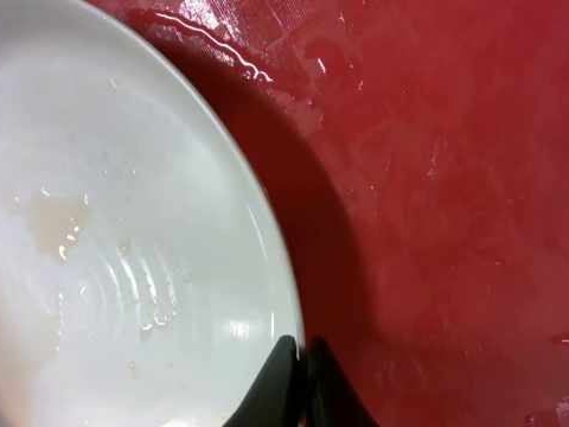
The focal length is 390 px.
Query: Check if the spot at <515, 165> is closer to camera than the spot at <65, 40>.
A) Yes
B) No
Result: A) Yes
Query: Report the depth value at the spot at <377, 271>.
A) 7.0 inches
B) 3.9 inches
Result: B) 3.9 inches
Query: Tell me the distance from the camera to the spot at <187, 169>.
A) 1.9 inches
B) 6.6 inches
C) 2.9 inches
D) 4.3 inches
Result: D) 4.3 inches
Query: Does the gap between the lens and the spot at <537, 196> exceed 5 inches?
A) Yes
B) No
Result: B) No
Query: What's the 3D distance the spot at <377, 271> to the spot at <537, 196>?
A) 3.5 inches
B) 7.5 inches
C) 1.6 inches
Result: C) 1.6 inches
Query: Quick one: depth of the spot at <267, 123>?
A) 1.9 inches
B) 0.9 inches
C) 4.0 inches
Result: C) 4.0 inches
